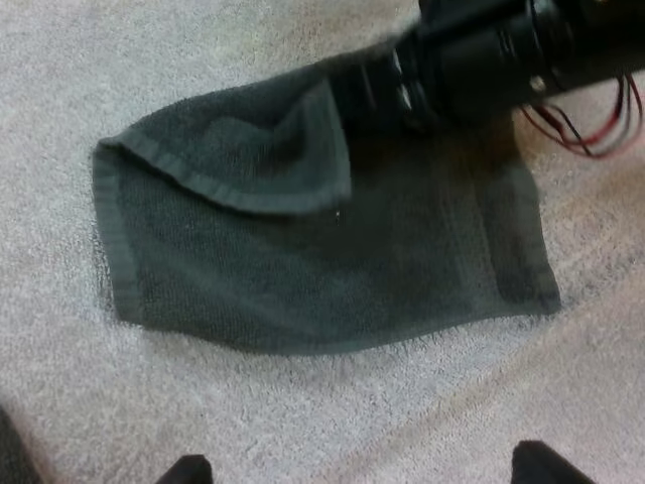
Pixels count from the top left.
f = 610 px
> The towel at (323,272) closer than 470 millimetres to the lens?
Yes
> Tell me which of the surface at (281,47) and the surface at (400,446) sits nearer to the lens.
surface at (400,446)
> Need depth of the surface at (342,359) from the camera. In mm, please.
348
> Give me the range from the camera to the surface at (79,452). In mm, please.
303
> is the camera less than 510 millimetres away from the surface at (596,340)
Yes
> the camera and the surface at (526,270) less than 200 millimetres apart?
No
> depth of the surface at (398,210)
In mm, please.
393
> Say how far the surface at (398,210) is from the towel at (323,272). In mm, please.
67
